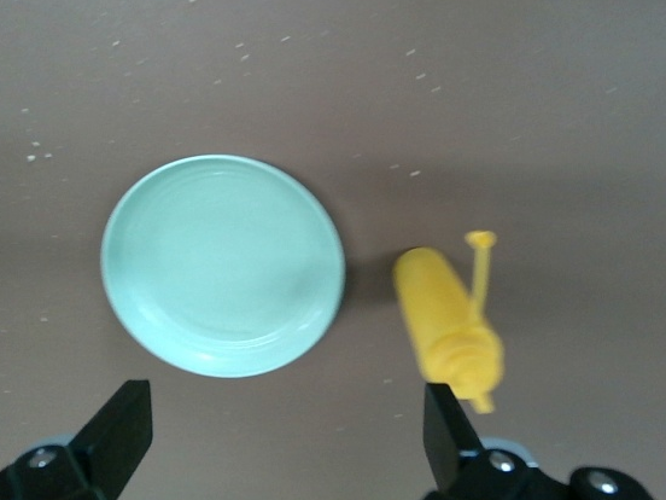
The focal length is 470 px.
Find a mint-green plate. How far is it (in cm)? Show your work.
Position in the image: (221, 260)
Edges: (101, 265), (343, 265)
Size in the image = 343 − 101 = 242 px
Real size ≈ 19.9 cm
Depth = focal length × real size / size in the image = 470 × 19.9 / 242 = 38.6 cm
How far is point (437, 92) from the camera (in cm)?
37.1
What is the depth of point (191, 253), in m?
0.403
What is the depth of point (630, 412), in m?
0.461
